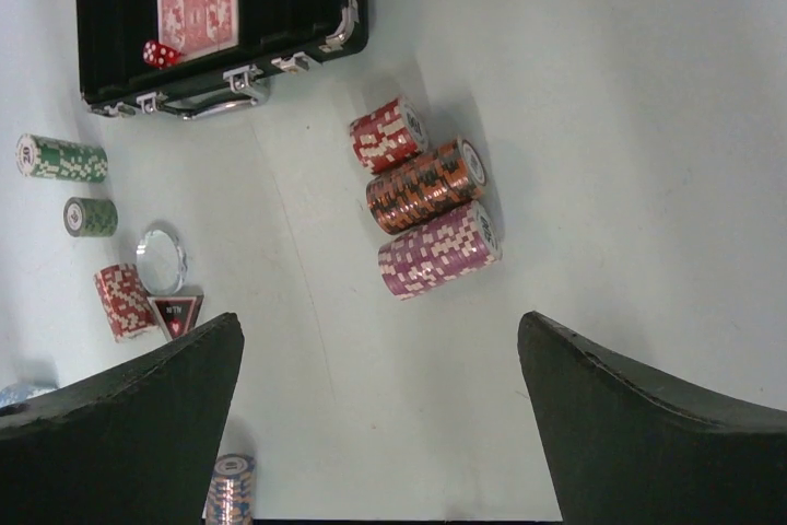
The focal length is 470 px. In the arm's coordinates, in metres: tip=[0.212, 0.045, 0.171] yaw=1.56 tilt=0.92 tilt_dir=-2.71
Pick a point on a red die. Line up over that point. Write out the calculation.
Red die: pixel (162, 55)
Spot straight below the gripper: (514, 272)
Gap right in the picture ≈ -0.269 m
Gap up in the picture ≈ 0.167 m
Picture right, in the arm's axes = (cos(yaw), sin(yaw)) = (cos(1.56), sin(1.56)) = (0.011, 1.000)
Picture up, in the arm's axes = (-sin(yaw), cos(yaw)) = (-1.000, 0.011)
Move = gap right · picture right + gap up · picture up = -0.269 · (0.011, 1.000) + 0.167 · (-1.000, 0.011) = (-0.170, -0.267) m
New position = tip + move = (0.212, 0.045) + (-0.170, -0.267) = (0.042, -0.222) m
Length of the move = √((-0.170)² + (-0.267)²) = 0.317 m
Already lined up (within 0.02 m)? 0.317 ≥ 0.02, so no
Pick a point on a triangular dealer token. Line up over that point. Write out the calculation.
Triangular dealer token: pixel (174, 308)
Spot straight below the gripper: (514, 272)
Gap right in the picture ≈ -0.312 m
Gap up in the picture ≈ -0.047 m
Picture right, in the arm's axes = (cos(yaw), sin(yaw)) = (cos(1.56), sin(1.56)) = (0.011, 1.000)
Picture up, in the arm's axes = (-sin(yaw), cos(yaw)) = (-1.000, 0.011)
Move = gap right · picture right + gap up · picture up = -0.312 · (0.011, 1.000) + (-0.047) · (-1.000, 0.011) = (0.044, -0.313) m
New position = tip + move = (0.212, 0.045) + (0.044, -0.313) = (0.256, -0.268) m
Length of the move = √(0.044² + (-0.313)²) = 0.316 m
Already lined up (within 0.02 m)? 0.316 ≥ 0.02, so no
